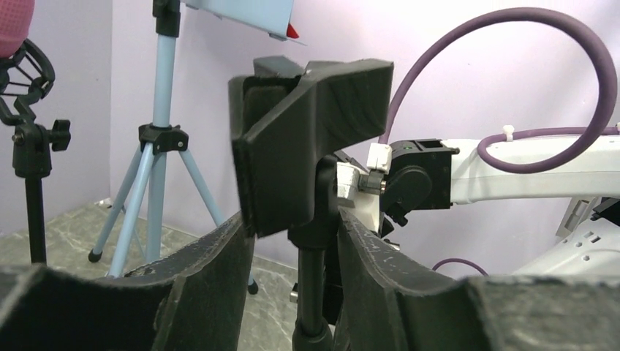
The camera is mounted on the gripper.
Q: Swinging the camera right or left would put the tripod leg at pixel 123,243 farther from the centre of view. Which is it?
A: right
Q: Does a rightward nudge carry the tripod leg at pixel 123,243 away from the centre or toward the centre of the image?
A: toward the centre
